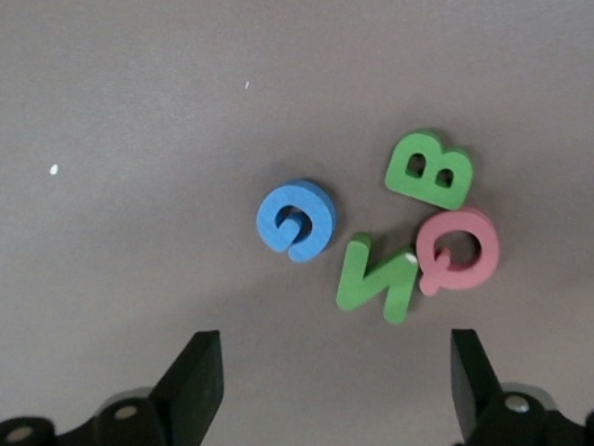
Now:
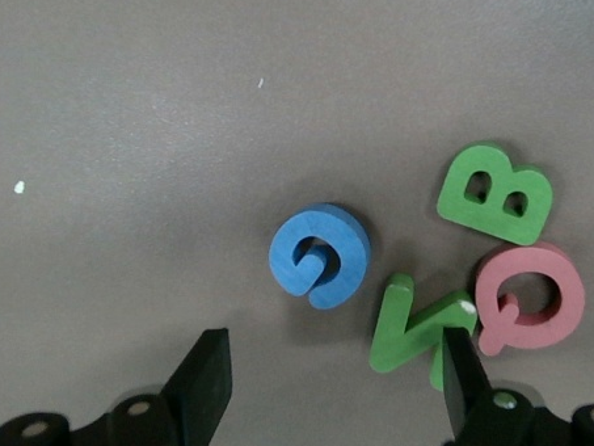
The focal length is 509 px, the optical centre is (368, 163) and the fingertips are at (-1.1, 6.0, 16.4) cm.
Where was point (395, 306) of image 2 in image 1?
[355, 258]
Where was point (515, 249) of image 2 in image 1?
[446, 213]
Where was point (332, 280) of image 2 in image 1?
[306, 239]
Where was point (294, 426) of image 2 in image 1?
[280, 356]
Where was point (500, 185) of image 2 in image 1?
[432, 164]
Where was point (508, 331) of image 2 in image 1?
[442, 276]
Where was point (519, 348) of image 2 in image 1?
[451, 289]
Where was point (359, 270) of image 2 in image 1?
[327, 231]
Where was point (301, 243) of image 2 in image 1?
[281, 210]
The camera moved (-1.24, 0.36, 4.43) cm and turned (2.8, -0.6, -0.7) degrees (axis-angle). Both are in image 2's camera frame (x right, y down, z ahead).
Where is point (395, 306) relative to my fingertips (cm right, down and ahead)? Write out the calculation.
Match in image 1: (355, 258)
Lens distortion: small
Corrected for the turn = (355, 258) rotated by (-2.8, 0.6, 0.7) degrees = (359, 284)
Parallax in x = 359 − 395 = -36 px
Pixels from centre = 359 − 368 = -9 px
Depth = (focal length × move right − pixels from centre × move ahead) / parallax = (509 × (-1.24) − (-9) × 4.43) / (-36) = (-631.16 − (-39.87)) / (-36) = -591.29 / (-36) = 16.4 cm
Right of the camera = (x − centre x) × depth / focal length = (395 − 368) × 16.4 / 509 = 0.9 cm
Down from the camera = (y − centre y) × depth / focal length = (306 − 163) × 16.4 / 509 = 4.6 cm
Offset = (right, down, depth) − fingertips = (0.9, 4.6, 16.4) − (-1.1, 6.0, 16.4) = (2.0, -1.4, 0.0) cm
Between the fingers? maybe
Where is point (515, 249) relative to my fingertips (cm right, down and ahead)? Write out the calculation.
Match in image 1: (446, 213)
Lens distortion: small
Corrected for the turn = (446, 213) rotated by (-2.8, 0.6, 0.7) degrees = (451, 239)
Parallax in x = 451 − 515 = -64 px
Pixels from centre = 451 − 368 = 83 px
Depth = (focal length × move right − pixels from centre × move ahead) / parallax = (509 × (-1.24) − 83 × 4.43) / (-64) = (-631.16 − 367.69) / (-64) = -998.85 / (-64) = 15.6 cm
Right of the camera = (x − centre x) × depth / focal length = (515 − 368) × 15.6 / 509 = 4.5 cm
Down from the camera = (y − centre y) × depth / focal length = (249 − 163) × 15.6 / 509 = 2.6 cm
Offset = (right, down, depth) − fingertips = (4.5, 2.6, 15.6) − (-1.1, 6.0, 16.4) = (5.6, -3.4, -0.8) cm
Between the fingers? no
